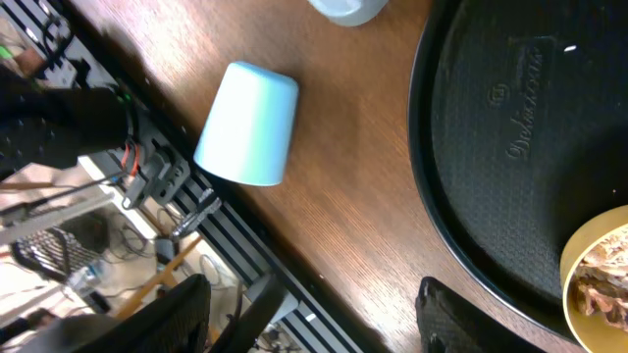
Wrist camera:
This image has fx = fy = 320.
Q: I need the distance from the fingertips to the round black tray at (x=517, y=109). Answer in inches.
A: 8.4
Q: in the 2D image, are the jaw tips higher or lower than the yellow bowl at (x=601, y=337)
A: Higher.
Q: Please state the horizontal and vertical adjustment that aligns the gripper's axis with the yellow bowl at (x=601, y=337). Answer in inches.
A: 7.6 to the right, then 4.5 down
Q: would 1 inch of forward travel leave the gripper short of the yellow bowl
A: Yep.
